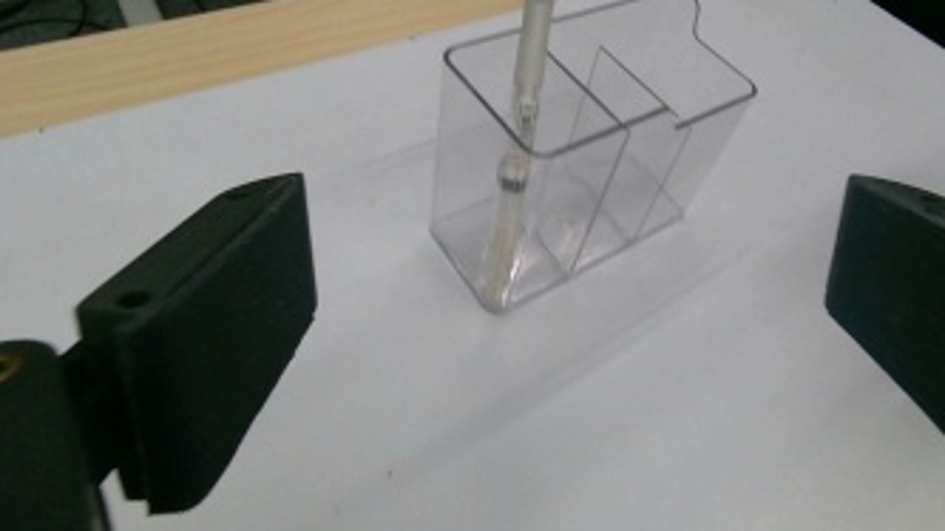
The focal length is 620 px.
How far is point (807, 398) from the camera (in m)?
0.271
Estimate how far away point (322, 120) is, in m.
0.331
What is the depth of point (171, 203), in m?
0.281
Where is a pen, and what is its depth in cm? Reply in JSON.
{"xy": [503, 262], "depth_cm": 25.0}
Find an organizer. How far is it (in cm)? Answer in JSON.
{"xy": [546, 205], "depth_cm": 22.4}
